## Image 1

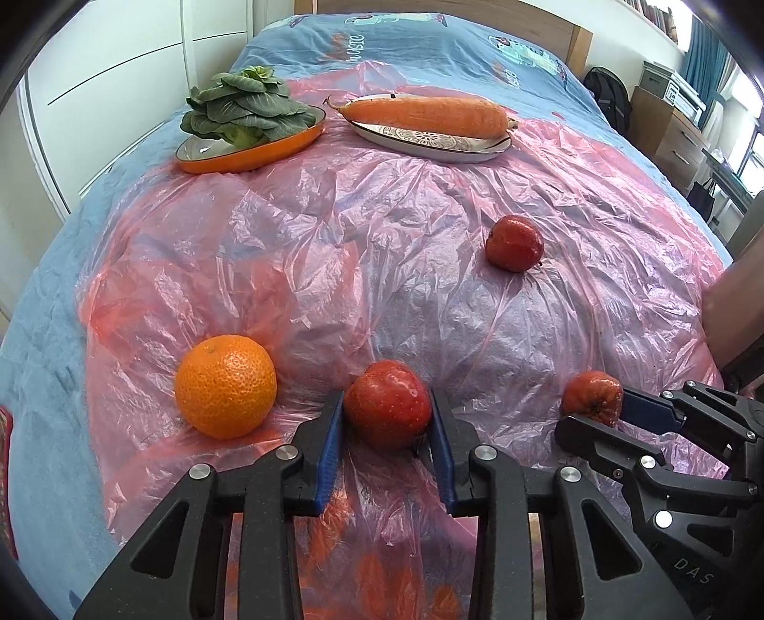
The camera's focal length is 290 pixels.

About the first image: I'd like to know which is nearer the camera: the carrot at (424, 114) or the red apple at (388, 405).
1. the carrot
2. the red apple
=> 2
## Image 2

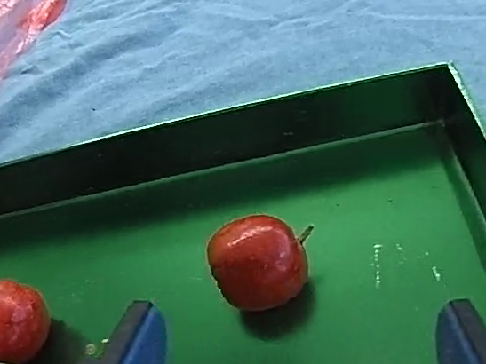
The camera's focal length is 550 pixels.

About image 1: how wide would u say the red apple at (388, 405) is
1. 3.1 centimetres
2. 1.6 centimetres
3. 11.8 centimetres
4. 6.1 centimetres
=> 1
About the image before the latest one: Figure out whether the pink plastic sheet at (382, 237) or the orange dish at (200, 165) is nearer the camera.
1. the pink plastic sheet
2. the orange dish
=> 1
